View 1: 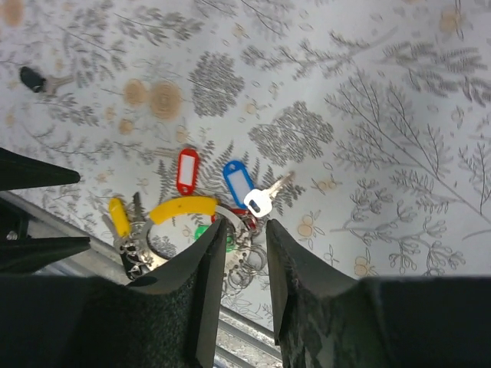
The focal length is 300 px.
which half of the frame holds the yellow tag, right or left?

left

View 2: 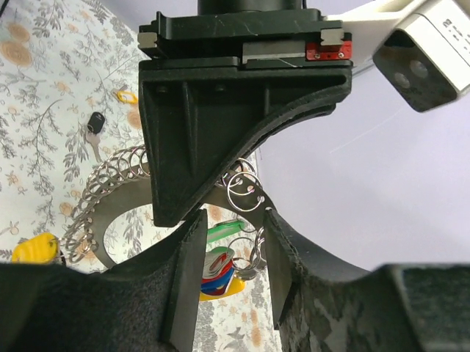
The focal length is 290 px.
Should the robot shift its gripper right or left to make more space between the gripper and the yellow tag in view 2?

right

